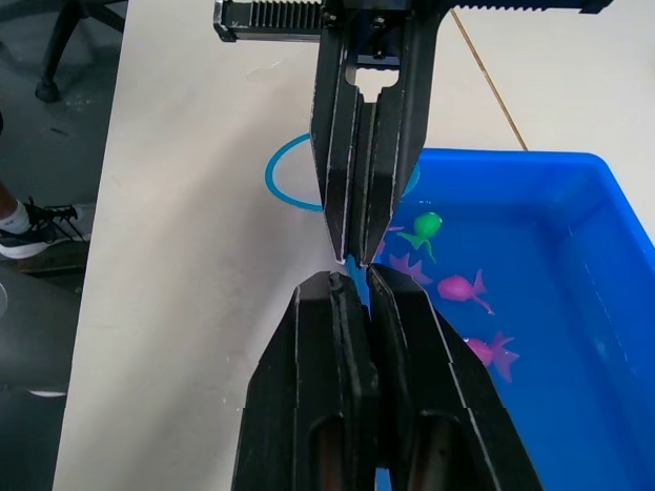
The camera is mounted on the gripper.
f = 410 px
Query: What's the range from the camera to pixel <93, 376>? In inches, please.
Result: about 10.0 in
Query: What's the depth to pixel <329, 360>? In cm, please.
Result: about 6.2 cm
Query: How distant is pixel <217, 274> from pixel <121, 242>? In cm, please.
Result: about 7.7 cm
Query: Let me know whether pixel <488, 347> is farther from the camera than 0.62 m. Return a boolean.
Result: false
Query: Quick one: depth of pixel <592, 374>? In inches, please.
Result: about 10.4 in
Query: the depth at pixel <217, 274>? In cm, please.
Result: about 29.8 cm
